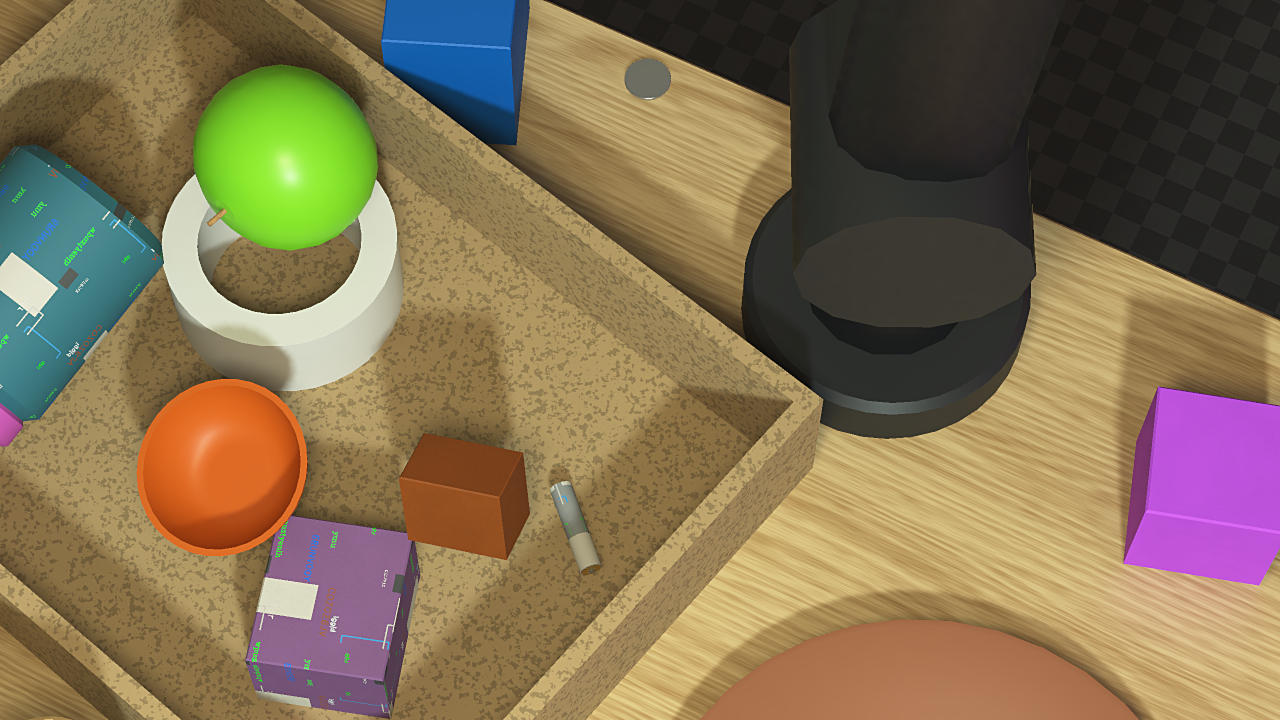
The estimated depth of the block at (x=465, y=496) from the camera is 1.24 m.
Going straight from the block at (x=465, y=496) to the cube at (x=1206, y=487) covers 0.33 m.
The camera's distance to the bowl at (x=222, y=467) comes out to 1.29 m.
